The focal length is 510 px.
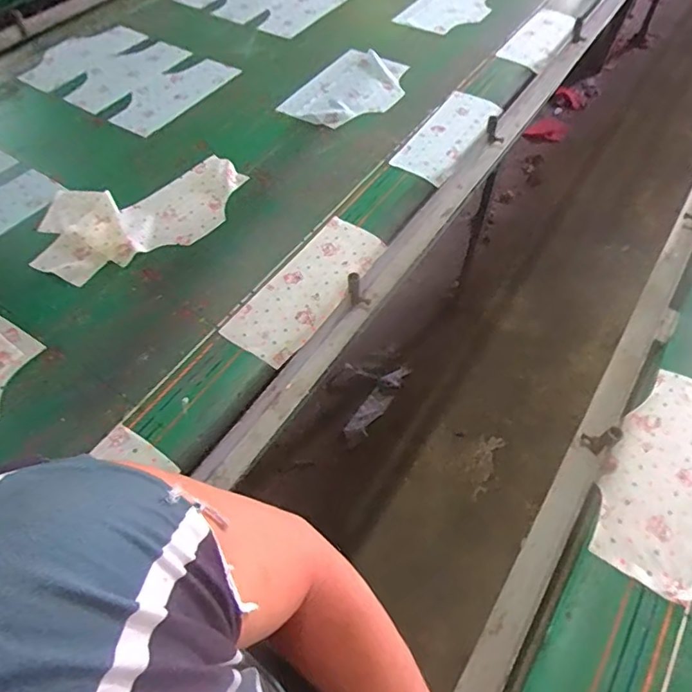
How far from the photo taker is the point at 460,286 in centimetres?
205.0

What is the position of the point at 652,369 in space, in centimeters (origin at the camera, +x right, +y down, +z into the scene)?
(48.6, 3.7, 81.3)

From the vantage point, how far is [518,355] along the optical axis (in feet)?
6.33

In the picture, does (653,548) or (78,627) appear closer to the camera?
(78,627)

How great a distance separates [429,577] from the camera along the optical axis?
1532 millimetres

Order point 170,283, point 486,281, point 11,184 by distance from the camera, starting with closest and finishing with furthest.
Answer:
point 170,283 → point 11,184 → point 486,281

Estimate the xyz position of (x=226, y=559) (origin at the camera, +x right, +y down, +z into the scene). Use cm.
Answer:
(-6.8, 12.3, 29.4)

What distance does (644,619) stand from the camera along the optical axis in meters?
0.60

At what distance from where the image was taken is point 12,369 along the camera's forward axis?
0.80 m

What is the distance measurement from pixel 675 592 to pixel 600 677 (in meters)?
0.14

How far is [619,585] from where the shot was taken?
2.036ft

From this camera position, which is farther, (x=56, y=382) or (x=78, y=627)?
(x=56, y=382)

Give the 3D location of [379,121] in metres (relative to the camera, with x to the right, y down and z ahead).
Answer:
(0.076, -0.514, 1.177)

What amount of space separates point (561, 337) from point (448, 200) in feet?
3.90

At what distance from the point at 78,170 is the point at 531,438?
1514 mm

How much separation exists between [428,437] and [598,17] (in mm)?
1339

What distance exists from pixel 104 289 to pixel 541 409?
1.46 meters

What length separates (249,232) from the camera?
98.8 centimetres

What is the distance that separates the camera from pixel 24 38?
1488 mm

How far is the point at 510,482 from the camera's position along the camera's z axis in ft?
5.26

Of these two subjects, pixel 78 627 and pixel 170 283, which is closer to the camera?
pixel 78 627

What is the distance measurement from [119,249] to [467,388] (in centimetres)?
129.7

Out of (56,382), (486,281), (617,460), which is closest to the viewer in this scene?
(617,460)
